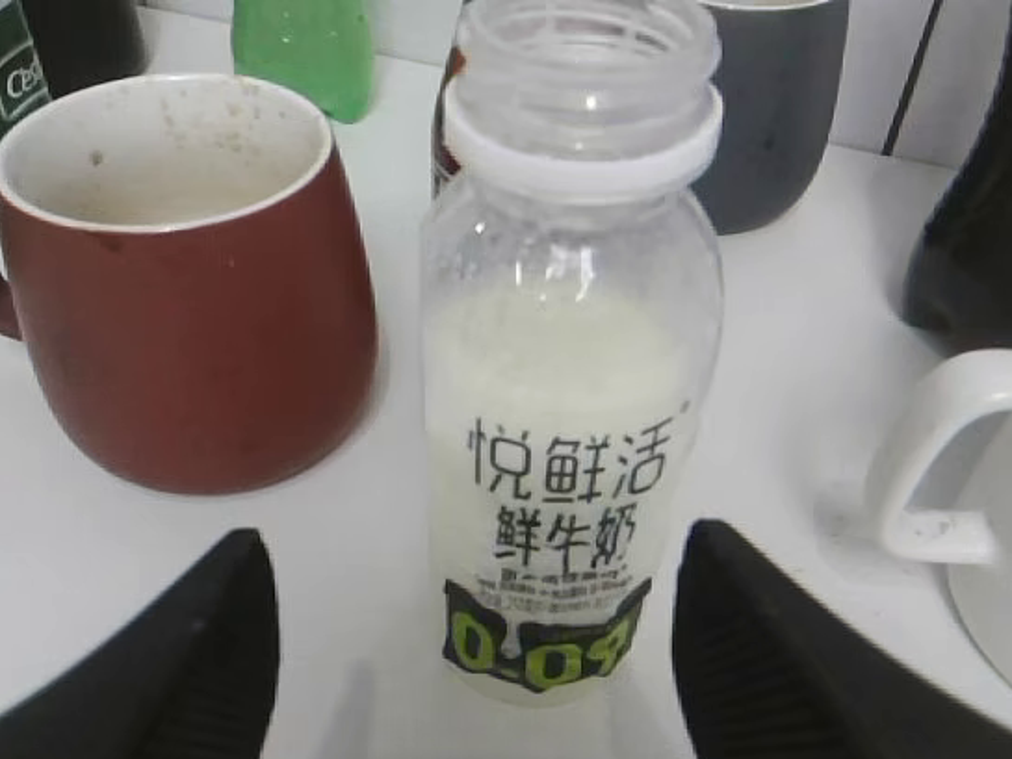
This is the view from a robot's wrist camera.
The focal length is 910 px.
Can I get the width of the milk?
4.3 cm.
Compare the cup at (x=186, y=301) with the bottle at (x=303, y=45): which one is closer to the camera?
The cup.
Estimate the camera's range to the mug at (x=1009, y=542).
19.9 cm.
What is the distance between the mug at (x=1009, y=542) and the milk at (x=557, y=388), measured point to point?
12.4 cm.
